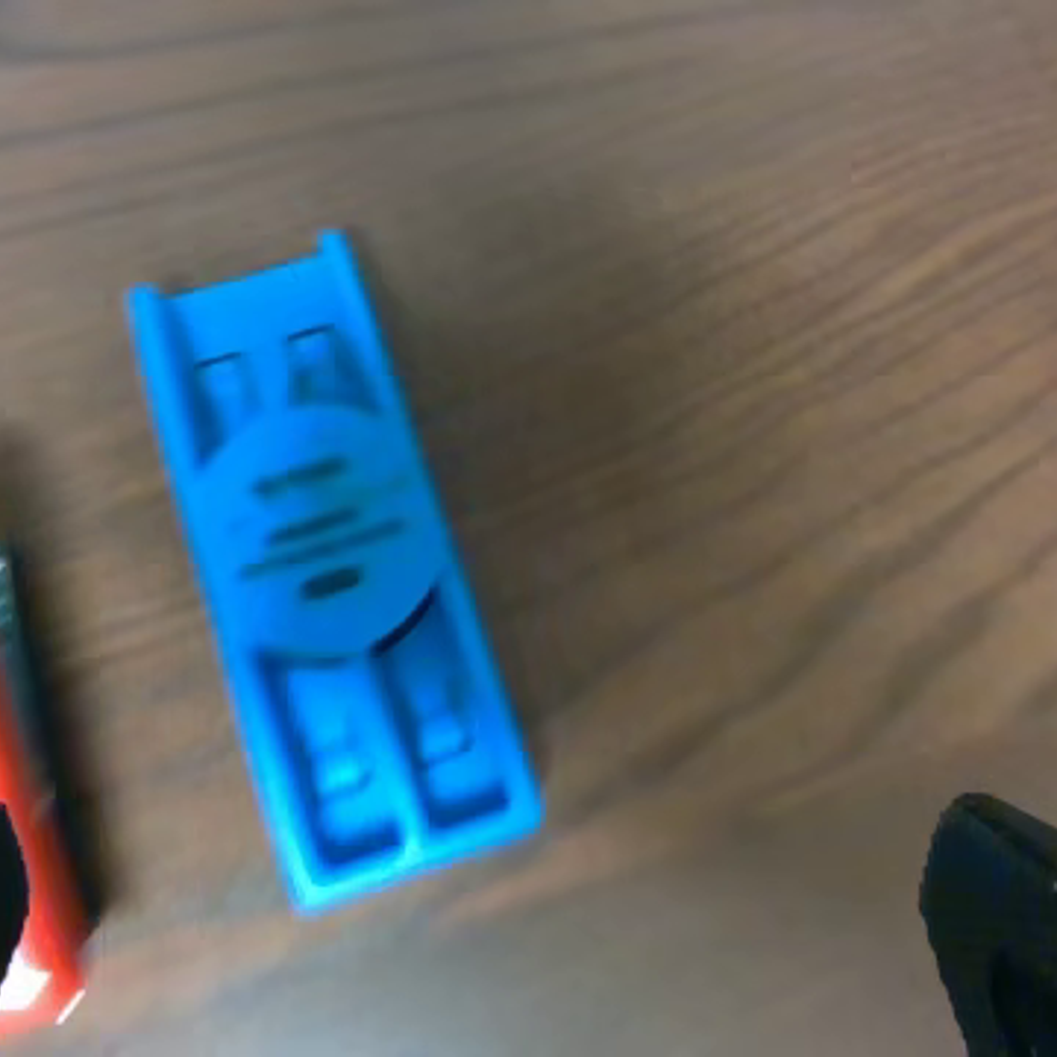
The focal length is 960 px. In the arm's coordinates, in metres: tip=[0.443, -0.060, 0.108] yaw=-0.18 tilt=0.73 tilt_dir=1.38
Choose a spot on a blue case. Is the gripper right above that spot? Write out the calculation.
Blue case: pixel (394, 779)
Where the gripper would land: (463, 847)
Offset right in the picture ≈ -0.014 m
Offset up in the picture ≈ 0.013 m
Picture right, in the arm's axes = (cos(yaw), sin(yaw)) = (cos(-0.18), sin(-0.18)) = (0.984, -0.179)
Picture up, in the arm's axes = (-sin(yaw), cos(yaw)) = (0.179, 0.984)
Move = offset right × picture right + offset up × picture up = -0.014 × (0.984, -0.179) + 0.013 × (0.179, 0.984) = (-0.011, 0.015) m
Target = tip + move = (0.443, -0.060) + (-0.011, 0.015) = (0.432, -0.045) m
Distance to move = √((-0.011)² + 0.015²) = 0.019 m
Lined up (within 0.02 m)? 0.019 < 0.02, so yes
